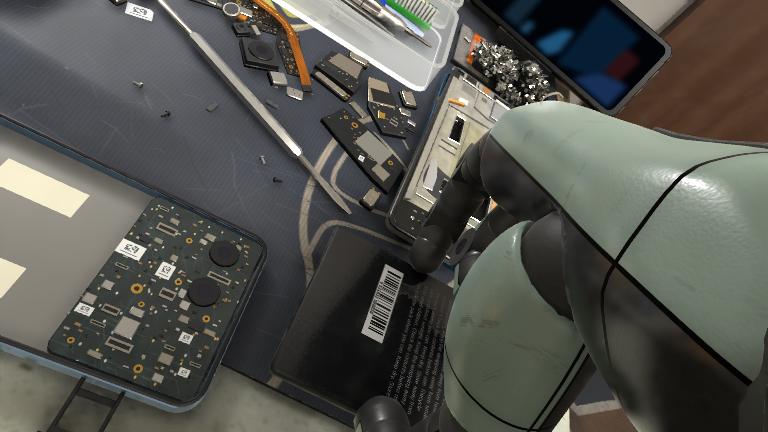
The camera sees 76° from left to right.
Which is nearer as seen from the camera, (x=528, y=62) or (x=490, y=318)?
(x=490, y=318)

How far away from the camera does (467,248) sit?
0.559ft

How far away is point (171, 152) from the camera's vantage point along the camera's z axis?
213mm

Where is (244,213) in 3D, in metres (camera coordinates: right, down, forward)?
(-0.062, -0.001, 0.217)

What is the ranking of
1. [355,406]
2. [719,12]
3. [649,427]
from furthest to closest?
[719,12] > [355,406] > [649,427]

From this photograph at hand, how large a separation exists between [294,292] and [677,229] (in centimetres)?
17.1

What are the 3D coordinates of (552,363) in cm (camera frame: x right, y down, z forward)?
(3.0, 2.6, 8.7)

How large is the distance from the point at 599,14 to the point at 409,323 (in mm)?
365

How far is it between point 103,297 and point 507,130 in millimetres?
144

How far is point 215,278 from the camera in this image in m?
0.192

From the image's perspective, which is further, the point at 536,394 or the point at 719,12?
the point at 719,12

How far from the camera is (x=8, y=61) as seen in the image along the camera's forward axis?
0.653 feet

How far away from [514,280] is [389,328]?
9.7 cm

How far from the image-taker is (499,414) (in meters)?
0.096

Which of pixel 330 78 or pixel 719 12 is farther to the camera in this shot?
pixel 719 12

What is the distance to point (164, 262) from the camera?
186 millimetres

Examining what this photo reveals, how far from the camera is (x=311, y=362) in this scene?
0.519ft

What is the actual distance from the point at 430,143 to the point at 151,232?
0.520ft

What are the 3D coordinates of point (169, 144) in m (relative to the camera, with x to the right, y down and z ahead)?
(-0.094, -0.031, 0.213)

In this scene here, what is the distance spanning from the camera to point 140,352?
0.165m

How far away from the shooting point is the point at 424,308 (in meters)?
0.190

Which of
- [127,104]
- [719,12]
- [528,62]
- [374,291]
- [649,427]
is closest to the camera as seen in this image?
[649,427]

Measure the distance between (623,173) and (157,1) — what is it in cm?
25.9
